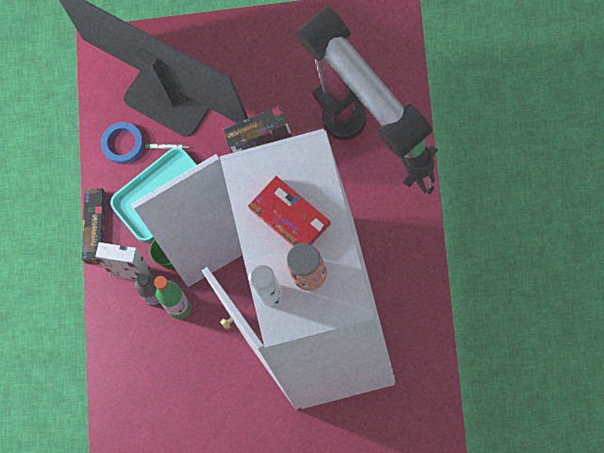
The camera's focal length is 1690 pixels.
(1) What's the z-distance of the can at pixel (265, 285) from the camera?
(A) 11 ft (B) 23 ft (C) 16 ft
Solution: (A)
(2) What's the z-distance of the bottle at pixel (172, 298) from the camera?
(A) 2 ft (B) 4 ft (C) 13 ft (D) 8 ft
Solution: (C)
(3) What's the z-distance of point (359, 368) from the camera?
(A) 7 ft (B) 13 ft
Solution: (B)
(4) What's the z-distance of the monitor at pixel (164, 75) from the camera?
(A) 23 ft (B) 14 ft
Solution: (B)
(5) What's the z-distance of point (297, 101) from the camera?
(A) 14 ft (B) 23 ft
Solution: (A)
(6) What's the z-distance of point (284, 220) from the camera?
(A) 12 ft (B) 19 ft
Solution: (A)
(7) For this image, determine the depth of point (201, 83).
(A) 2 ft (B) 7 ft (C) 14 ft (D) 4 ft
Solution: (C)
(8) i need the depth for point (352, 114)
(A) 14 ft (B) 27 ft
Solution: (A)
